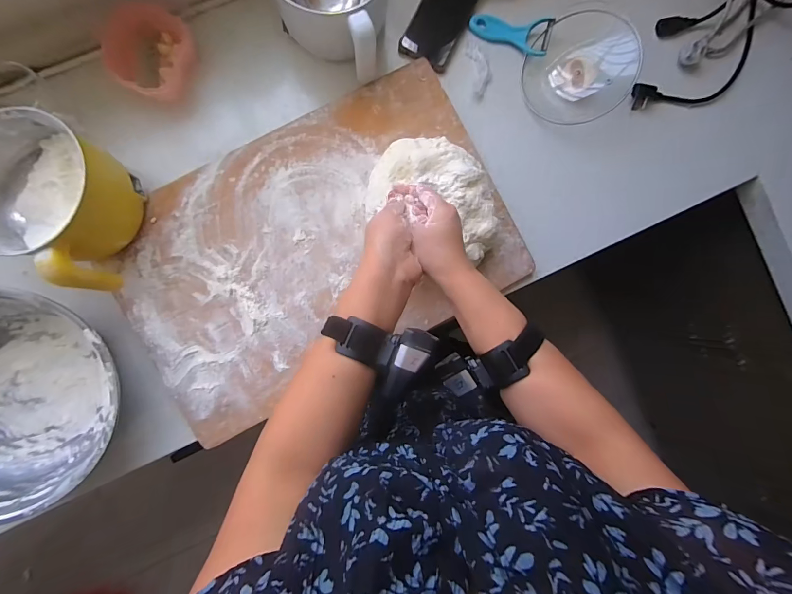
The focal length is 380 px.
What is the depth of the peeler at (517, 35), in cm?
57.2
